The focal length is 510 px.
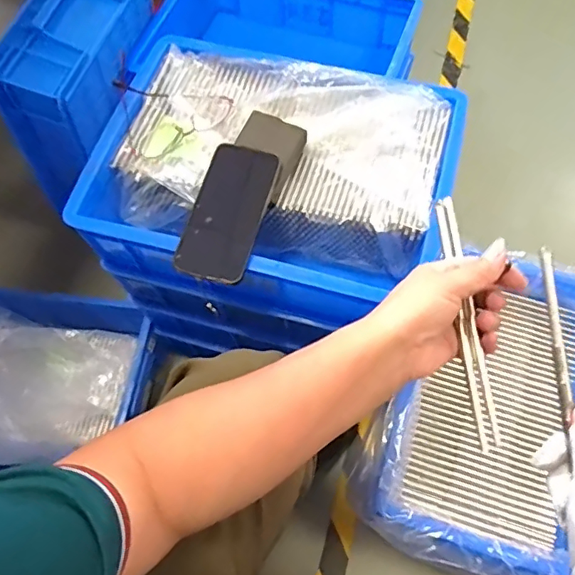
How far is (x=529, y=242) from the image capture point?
106.0 cm

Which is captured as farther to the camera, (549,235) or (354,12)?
(549,235)

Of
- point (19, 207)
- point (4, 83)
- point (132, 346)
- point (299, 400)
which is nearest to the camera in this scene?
point (299, 400)

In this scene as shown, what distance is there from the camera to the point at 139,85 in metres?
0.685

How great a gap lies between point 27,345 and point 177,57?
0.483 metres

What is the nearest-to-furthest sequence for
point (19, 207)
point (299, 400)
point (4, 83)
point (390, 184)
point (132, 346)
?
point (299, 400) < point (390, 184) < point (4, 83) < point (132, 346) < point (19, 207)

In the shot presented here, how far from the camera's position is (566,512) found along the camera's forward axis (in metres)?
0.329

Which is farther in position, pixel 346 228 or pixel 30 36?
pixel 30 36

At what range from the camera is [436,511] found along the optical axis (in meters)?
0.632

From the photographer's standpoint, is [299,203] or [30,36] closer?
[299,203]

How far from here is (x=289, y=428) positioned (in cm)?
34.9

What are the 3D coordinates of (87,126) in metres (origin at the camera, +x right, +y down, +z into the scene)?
(-0.294, -0.235, 0.786)

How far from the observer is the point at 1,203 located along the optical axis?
1172 mm

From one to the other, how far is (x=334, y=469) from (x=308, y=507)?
0.246ft

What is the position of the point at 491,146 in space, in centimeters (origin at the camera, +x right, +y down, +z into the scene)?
(43.7, -29.7, 110.4)

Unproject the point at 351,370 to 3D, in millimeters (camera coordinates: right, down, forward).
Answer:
(45, 59, 353)

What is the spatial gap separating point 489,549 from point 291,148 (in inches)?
20.64

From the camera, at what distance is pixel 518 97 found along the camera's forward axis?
1.156 metres

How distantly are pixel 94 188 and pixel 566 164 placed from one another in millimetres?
943

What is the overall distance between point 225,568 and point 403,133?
507 mm

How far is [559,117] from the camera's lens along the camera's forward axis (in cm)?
111.4

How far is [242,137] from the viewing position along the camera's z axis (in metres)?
0.607

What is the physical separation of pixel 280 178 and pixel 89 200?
0.225 m
